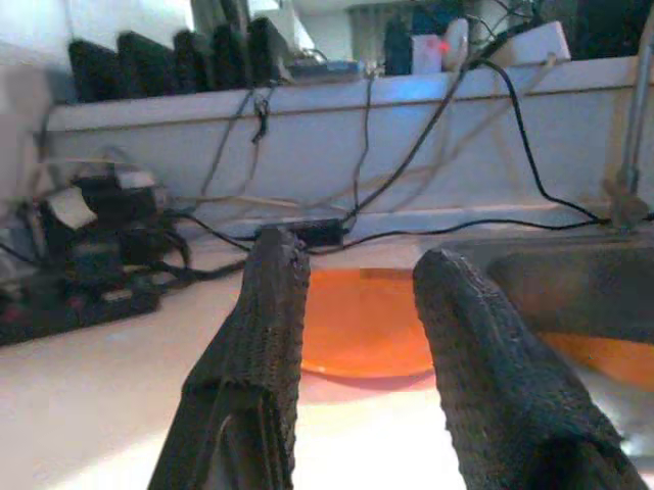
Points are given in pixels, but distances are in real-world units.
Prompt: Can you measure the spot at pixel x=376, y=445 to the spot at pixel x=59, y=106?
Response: It's about 678 millimeters.

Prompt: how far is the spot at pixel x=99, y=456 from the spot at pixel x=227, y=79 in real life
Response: Around 572 millimeters.

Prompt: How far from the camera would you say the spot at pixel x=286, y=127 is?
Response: It's about 613 millimeters away.

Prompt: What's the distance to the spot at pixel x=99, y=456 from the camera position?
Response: It's 246 millimeters away.

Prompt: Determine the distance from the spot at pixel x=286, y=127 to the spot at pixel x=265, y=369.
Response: That's roughly 588 millimeters.

